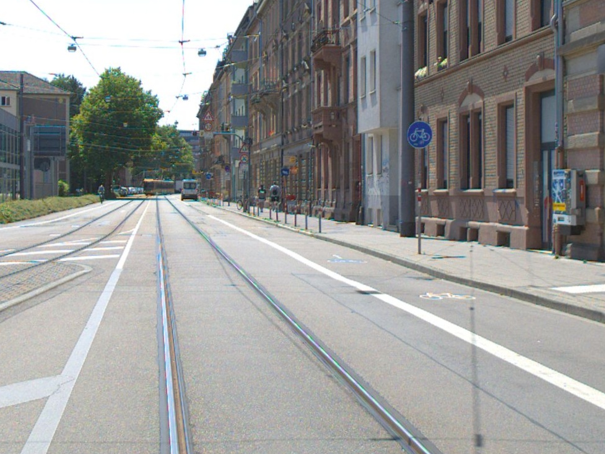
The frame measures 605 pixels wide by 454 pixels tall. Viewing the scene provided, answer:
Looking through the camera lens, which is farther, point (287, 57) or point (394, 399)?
point (287, 57)

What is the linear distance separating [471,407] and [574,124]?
1409 centimetres

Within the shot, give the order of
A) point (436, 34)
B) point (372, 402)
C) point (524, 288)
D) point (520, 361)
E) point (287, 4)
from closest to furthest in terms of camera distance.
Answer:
point (372, 402), point (520, 361), point (524, 288), point (436, 34), point (287, 4)

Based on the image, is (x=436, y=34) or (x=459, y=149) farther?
(x=436, y=34)

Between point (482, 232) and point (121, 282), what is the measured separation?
483 inches

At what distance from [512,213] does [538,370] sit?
50.8 feet

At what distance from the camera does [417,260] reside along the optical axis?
68.2 ft

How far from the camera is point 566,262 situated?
60.7ft

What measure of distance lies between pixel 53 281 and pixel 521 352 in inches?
351

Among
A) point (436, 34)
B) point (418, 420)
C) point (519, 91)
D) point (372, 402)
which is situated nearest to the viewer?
point (418, 420)

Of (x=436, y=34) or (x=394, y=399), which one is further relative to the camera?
(x=436, y=34)

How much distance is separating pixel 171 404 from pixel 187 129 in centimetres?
5865

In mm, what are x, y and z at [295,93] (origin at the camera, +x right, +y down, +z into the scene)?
(-434, -7606, 59482)

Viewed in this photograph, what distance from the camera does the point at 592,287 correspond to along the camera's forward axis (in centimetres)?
1426

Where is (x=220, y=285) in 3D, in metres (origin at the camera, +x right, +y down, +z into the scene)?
(-1.29, 0.88, 15.61)

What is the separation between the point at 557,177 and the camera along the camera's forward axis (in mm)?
20166

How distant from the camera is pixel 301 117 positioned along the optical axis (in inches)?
2242

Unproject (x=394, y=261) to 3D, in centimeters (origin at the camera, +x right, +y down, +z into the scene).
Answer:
(202, 71, 2234)

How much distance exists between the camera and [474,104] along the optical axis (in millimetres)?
26208

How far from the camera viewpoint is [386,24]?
34.4m

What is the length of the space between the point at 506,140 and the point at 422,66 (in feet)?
26.1

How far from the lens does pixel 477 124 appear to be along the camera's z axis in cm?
2653

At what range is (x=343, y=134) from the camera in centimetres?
4463
